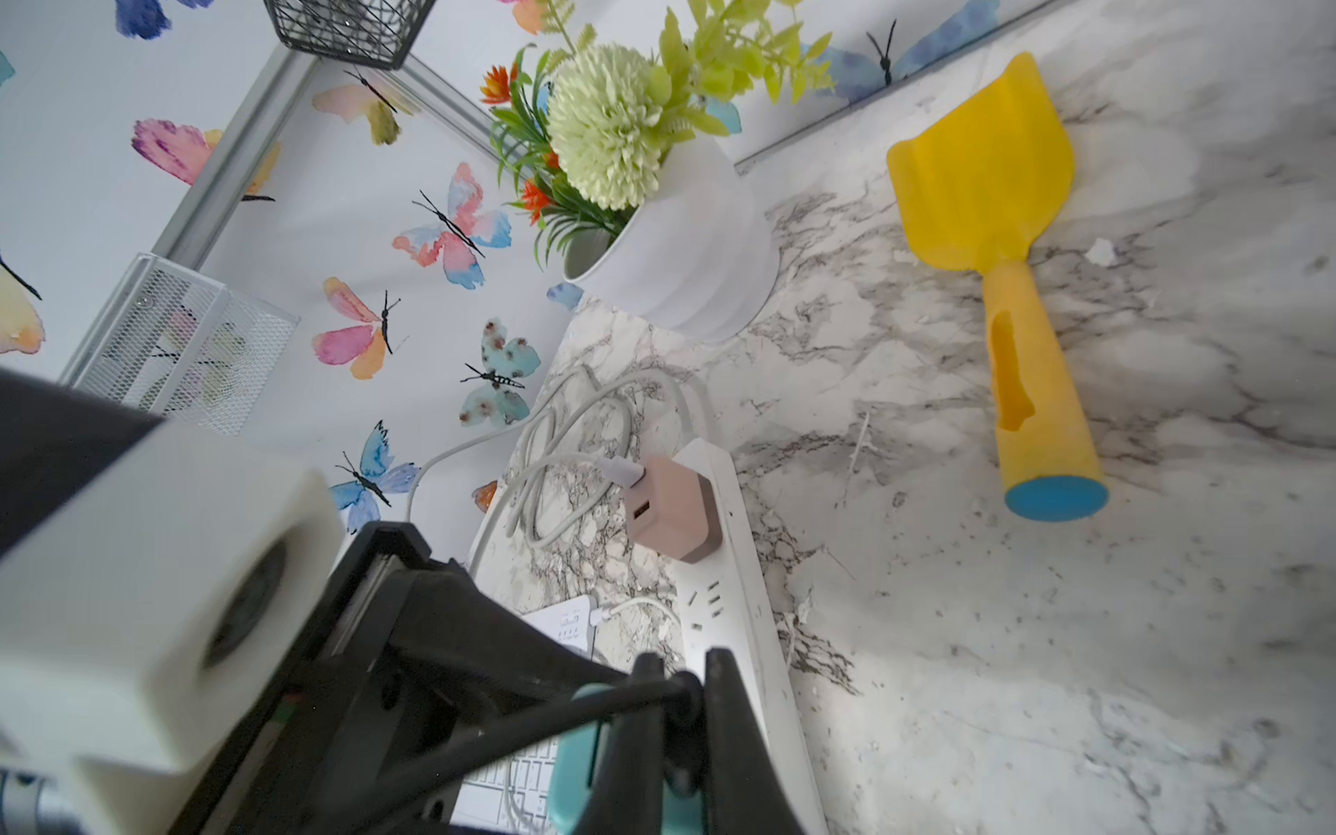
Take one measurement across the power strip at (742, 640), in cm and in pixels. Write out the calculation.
True size ≈ 4.6 cm
Edges: (685, 656), (776, 632)
Size in pixels = √((776 - 685)² + (656 - 632)²) = 94 px
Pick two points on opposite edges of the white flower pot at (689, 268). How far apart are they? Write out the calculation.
True size ≈ 10.8 cm
Edges: (628, 312), (753, 196)
Size in pixels = √((753 - 628)² + (312 - 196)²) = 171 px
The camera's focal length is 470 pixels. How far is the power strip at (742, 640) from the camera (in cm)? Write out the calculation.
Distance from the camera = focal length × true size / size in pixels = 470 × 4.6 / 94 = 23.0 cm
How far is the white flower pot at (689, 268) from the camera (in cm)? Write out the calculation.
Distance from the camera = focal length × true size / size in pixels = 470 × 10.8 / 171 = 29.7 cm
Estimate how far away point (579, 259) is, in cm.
34.3
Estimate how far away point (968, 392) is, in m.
0.20
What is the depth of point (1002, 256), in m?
0.20
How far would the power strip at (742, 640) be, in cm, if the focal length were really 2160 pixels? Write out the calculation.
Distance from the camera = focal length × true size / size in pixels = 2160 × 4.6 / 94 = 105.7 cm
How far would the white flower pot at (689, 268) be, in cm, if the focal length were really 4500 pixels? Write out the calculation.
Distance from the camera = focal length × true size / size in pixels = 4500 × 10.8 / 171 = 284.2 cm
